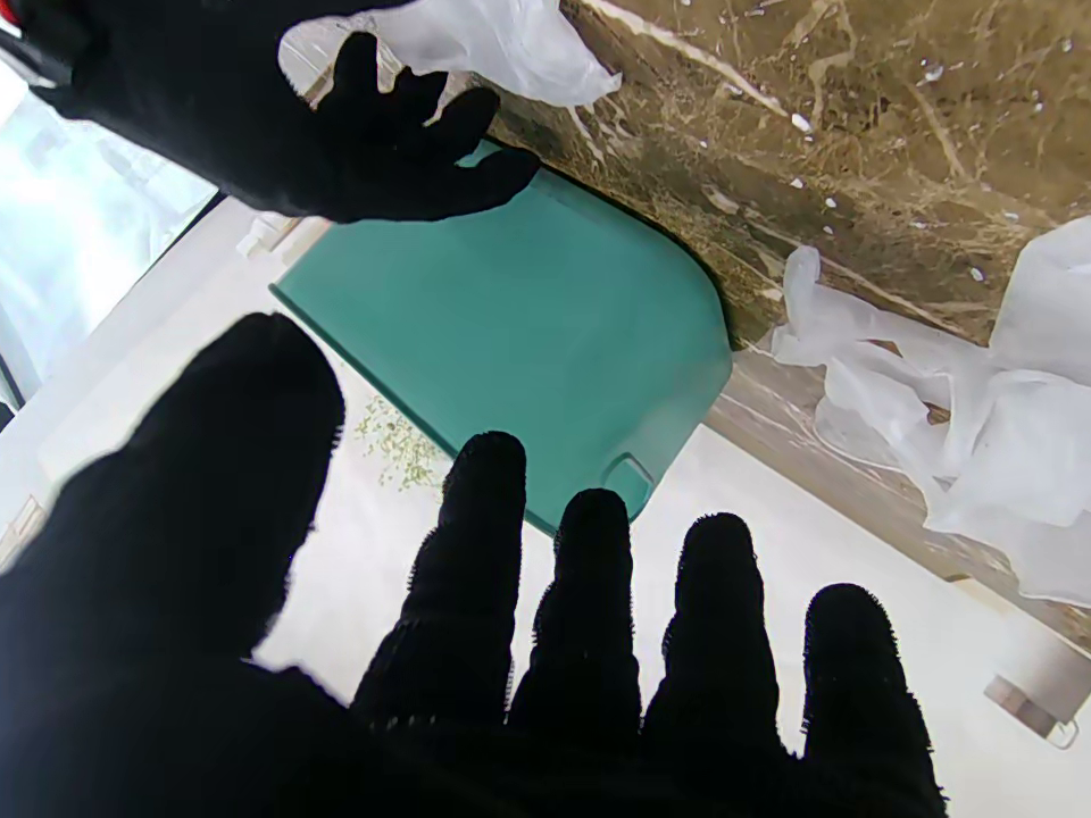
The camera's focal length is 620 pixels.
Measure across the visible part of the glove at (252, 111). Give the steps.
Real size: about 16.2 cm
Endpoints: (58, 111), (496, 111)
Size in the image = 496 - 58 = 438 px
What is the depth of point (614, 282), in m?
0.288
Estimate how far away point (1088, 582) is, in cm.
27.8
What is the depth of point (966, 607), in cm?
51.1
